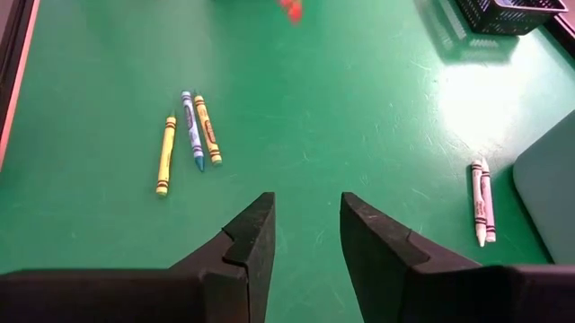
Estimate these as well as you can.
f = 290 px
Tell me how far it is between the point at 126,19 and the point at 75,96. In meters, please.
It comes to 0.121 m.
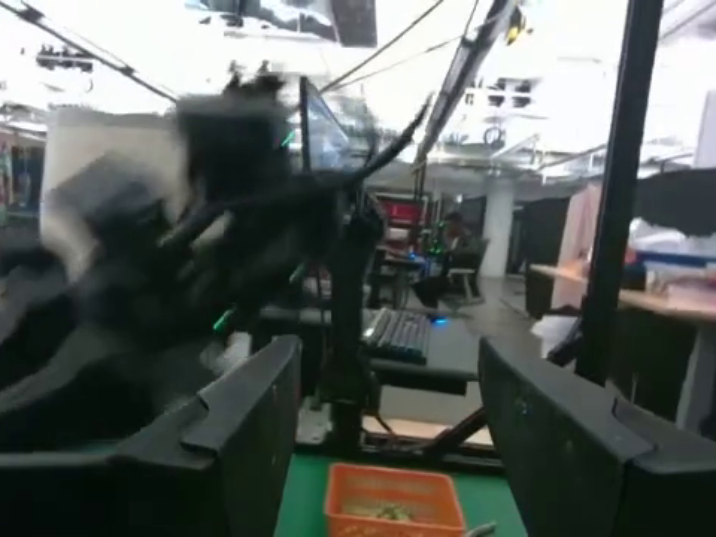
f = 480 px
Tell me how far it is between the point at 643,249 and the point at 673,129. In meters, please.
It comes to 1.899 m.
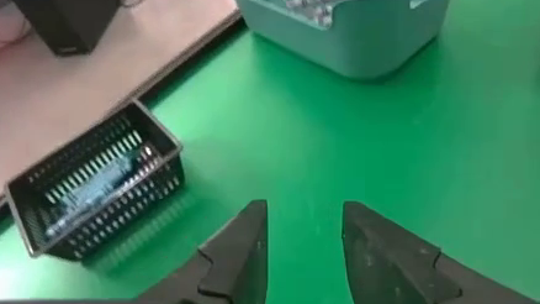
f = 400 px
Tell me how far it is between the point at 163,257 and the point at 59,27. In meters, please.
It comes to 2.319 m.
